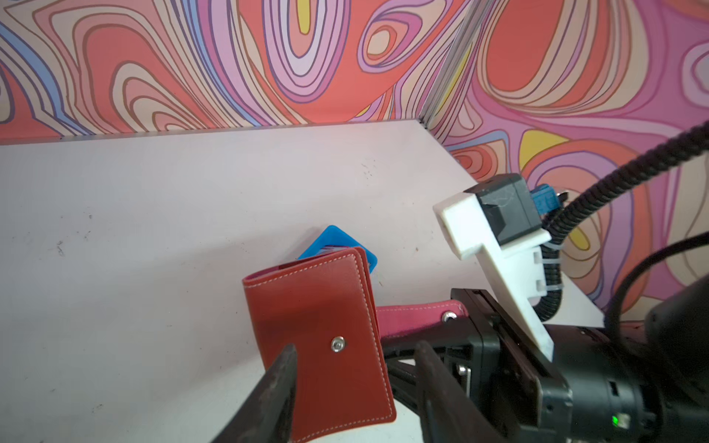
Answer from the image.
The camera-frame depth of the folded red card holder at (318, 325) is 0.140 meters.
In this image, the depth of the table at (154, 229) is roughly 0.359 meters.
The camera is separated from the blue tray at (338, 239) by 0.399 meters.
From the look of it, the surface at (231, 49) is 0.469 meters from the camera.
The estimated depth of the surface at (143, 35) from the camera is 0.397 meters.
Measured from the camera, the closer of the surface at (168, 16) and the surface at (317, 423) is the surface at (317, 423).
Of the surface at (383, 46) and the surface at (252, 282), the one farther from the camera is the surface at (383, 46).
